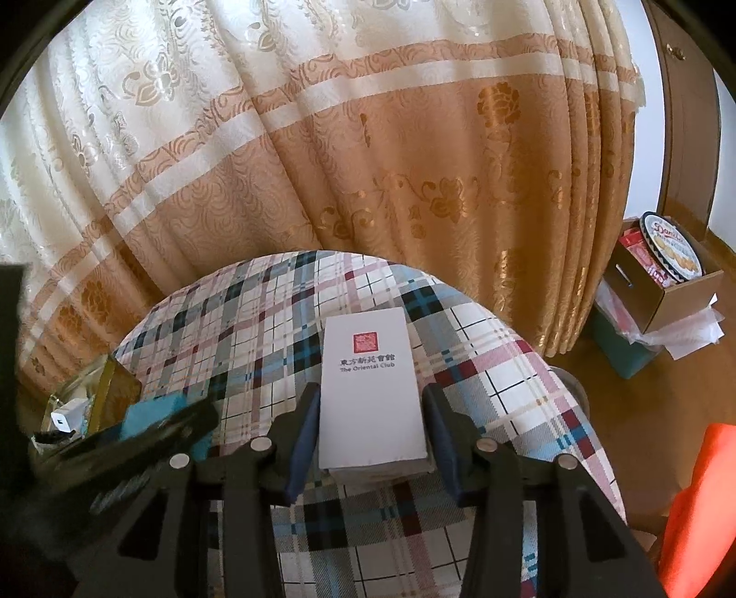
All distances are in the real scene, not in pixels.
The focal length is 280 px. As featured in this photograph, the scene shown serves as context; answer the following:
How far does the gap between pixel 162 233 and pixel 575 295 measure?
0.769 m

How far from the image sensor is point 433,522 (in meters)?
0.092

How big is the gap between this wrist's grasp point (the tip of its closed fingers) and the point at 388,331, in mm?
30

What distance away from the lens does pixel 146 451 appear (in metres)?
0.069

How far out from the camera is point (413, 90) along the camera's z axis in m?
0.286

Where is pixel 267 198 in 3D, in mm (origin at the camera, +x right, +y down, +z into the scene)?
(-117, -132, 282)

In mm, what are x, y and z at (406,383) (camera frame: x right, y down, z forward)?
(15, 28, 114)

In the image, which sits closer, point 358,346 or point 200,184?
point 358,346

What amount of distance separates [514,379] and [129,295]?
536 mm

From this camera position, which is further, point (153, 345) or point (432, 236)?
point (432, 236)

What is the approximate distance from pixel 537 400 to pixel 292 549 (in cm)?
13.8

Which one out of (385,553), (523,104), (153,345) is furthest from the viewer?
(523,104)

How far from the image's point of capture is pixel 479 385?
0.414ft

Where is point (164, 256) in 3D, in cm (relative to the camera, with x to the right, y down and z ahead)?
(-30.3, -8.8, 32.8)

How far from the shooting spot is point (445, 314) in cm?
16.2

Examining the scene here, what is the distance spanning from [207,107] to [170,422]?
29.3 centimetres

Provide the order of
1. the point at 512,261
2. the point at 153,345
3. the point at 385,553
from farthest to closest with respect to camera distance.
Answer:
1. the point at 512,261
2. the point at 153,345
3. the point at 385,553

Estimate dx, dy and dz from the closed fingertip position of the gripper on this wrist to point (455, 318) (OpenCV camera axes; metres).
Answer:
(0.047, -0.036, 0.028)

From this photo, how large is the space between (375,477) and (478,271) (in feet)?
1.607

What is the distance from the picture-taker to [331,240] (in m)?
0.393

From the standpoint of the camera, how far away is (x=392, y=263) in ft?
0.692

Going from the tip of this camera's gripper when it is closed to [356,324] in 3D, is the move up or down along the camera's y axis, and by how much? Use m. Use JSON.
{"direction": "up", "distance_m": 0.033}

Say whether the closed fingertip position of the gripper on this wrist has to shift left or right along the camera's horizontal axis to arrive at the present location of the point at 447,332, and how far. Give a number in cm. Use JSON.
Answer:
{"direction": "right", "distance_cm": 4.1}

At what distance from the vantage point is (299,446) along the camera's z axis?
0.079 metres

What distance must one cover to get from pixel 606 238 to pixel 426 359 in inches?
20.84

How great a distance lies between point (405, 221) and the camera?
442 mm

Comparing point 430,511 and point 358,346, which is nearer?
point 430,511
